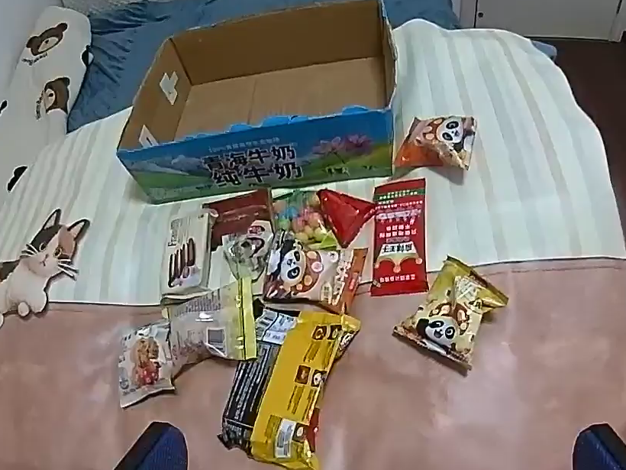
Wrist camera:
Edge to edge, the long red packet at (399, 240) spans 6 cm.
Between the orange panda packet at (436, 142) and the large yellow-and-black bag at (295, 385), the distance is 29 cm.
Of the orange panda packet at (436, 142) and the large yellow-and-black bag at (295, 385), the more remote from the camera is the orange panda packet.
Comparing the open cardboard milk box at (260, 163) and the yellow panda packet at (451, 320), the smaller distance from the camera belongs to the yellow panda packet.
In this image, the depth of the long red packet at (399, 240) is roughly 49 cm.
